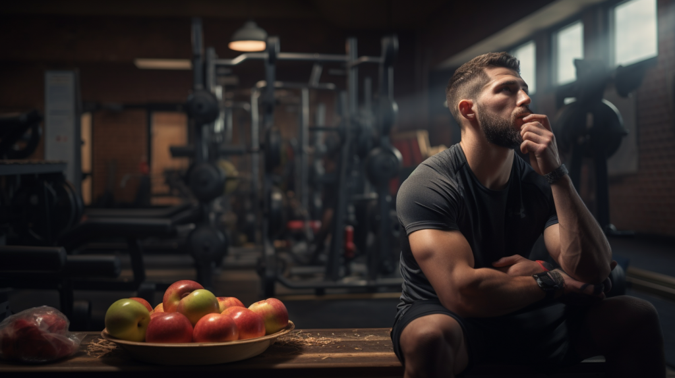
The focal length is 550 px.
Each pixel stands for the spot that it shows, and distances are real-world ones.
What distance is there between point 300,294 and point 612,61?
16.8ft

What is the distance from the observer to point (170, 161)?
496 inches

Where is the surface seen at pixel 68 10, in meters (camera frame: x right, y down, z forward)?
(-4.63, -3.08, 9.44)

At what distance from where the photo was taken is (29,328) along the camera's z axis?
1.22m

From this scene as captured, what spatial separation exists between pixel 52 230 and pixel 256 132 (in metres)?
4.02

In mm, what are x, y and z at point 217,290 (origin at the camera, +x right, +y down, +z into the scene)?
(-892, 754, 4090)

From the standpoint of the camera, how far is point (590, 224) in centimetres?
129

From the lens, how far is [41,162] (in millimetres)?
2635

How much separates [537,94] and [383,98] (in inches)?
208

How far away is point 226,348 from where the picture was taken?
1157mm

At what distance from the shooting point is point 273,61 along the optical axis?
3773 mm

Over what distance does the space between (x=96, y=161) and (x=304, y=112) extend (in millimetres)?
6882

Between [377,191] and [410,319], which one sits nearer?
[410,319]

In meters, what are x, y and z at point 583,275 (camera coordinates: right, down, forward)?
(0.58, 0.20, 1.29)

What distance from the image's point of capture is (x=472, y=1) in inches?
335

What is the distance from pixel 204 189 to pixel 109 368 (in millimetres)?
2751

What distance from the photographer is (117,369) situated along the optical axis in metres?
1.17

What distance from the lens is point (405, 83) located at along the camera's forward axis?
35.2ft

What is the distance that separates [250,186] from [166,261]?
8.24 feet

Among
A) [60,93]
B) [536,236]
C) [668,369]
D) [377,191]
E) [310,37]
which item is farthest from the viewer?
[310,37]

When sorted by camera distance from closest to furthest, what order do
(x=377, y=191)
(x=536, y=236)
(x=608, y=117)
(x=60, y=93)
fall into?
(x=536, y=236), (x=608, y=117), (x=377, y=191), (x=60, y=93)

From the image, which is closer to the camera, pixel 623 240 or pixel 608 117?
pixel 608 117

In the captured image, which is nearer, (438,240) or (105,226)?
(438,240)
